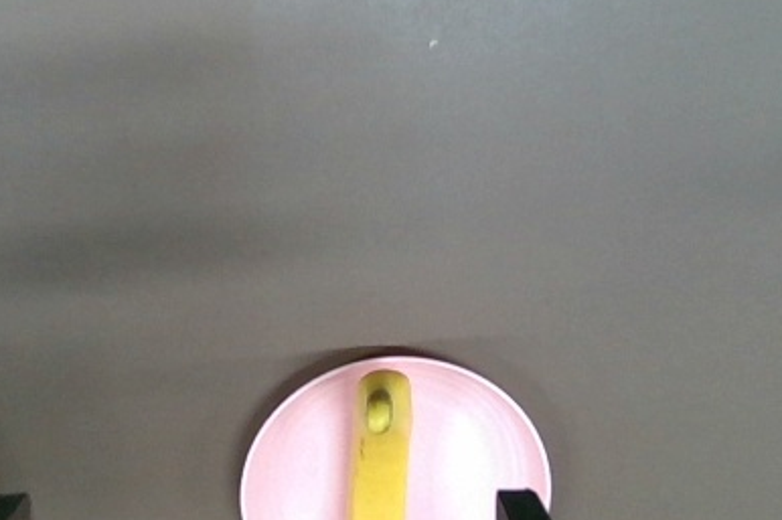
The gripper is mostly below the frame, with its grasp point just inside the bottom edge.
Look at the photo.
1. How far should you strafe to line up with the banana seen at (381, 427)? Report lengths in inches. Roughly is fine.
2 in right
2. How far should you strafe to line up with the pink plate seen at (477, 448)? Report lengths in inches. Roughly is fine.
5 in right
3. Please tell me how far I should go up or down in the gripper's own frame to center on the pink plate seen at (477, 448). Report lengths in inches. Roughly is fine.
5 in down
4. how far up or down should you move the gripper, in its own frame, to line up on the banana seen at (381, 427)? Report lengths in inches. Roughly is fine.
4 in down
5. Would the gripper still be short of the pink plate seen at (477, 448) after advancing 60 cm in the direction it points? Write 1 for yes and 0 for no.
0
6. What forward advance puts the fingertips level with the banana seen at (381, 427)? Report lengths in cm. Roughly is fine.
28 cm
